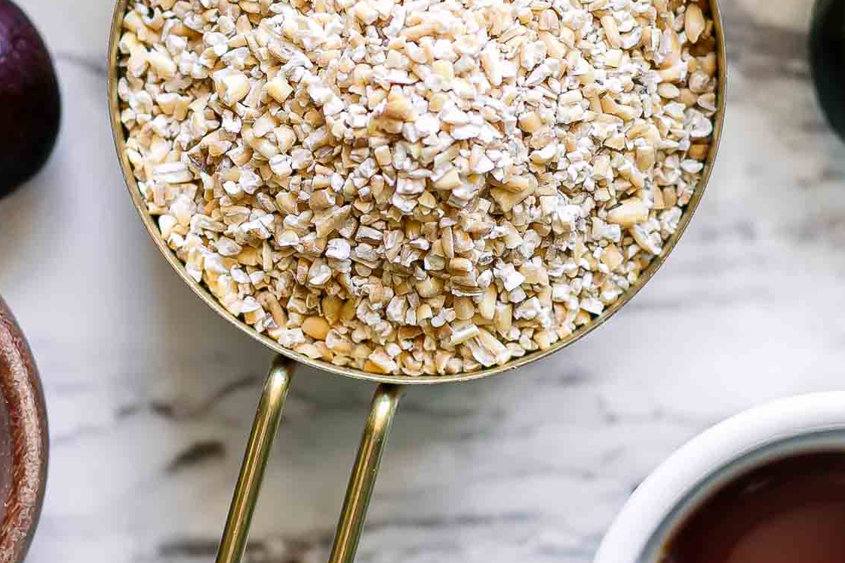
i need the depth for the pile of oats The camera is 27.6 cm from the pile of oats.
